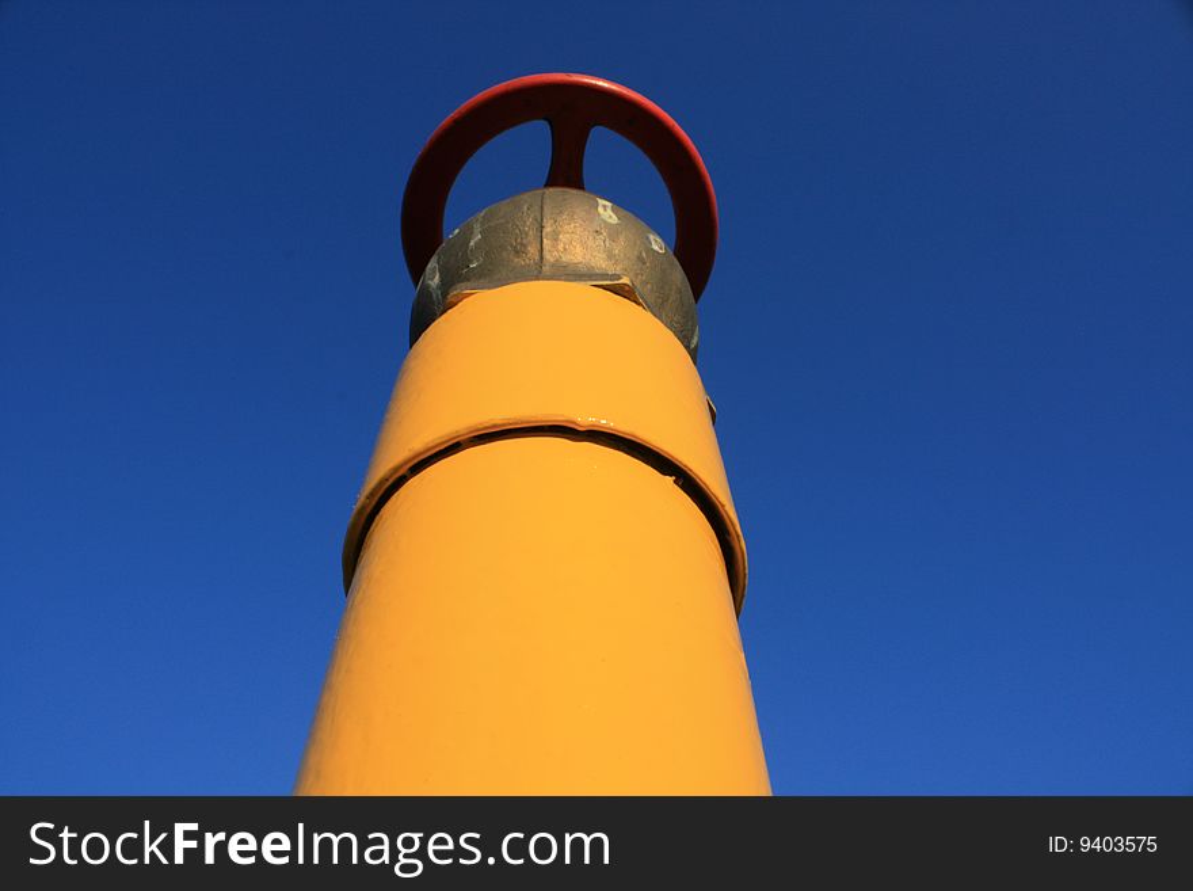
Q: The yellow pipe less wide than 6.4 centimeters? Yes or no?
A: No.
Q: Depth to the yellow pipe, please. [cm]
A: Approx. 39.6 centimeters.
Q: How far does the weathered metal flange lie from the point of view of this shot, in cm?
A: Approx. 53.7 centimeters.
